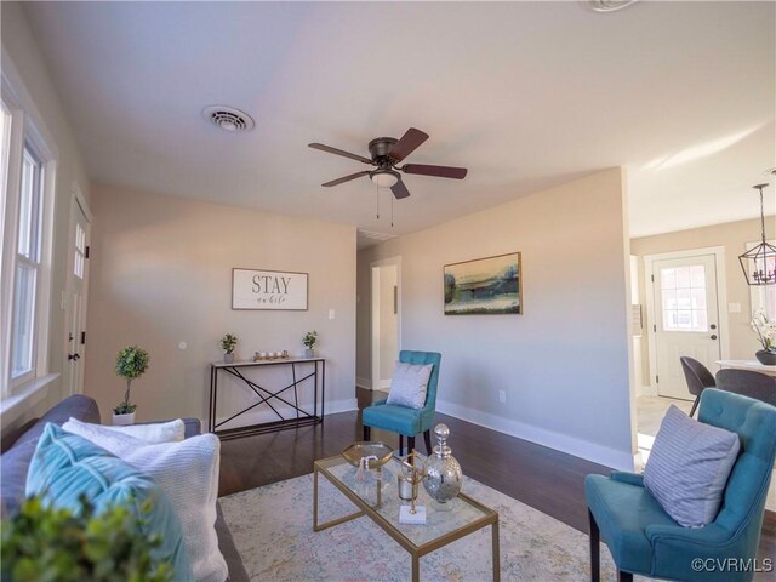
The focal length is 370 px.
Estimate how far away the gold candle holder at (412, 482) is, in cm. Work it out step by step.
Endpoints: (413, 450), (418, 523)
Real span: about 35.5 cm
Span in pixels = sqrt((418 - 413)^2 + (523 - 450)^2) = 73 px
Depth = focal length * real span / span in pixels = 370 * 35.5 / 73 = 179.9 cm
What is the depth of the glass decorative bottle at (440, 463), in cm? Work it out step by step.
Endpoints: (444, 424), (440, 503)
Real span: about 36.6 cm
Span in pixels = sqrt((444 - 440)^2 + (503 - 424)^2) = 79 px
Depth = focal length * real span / span in pixels = 370 * 36.6 / 79 = 171.4 cm
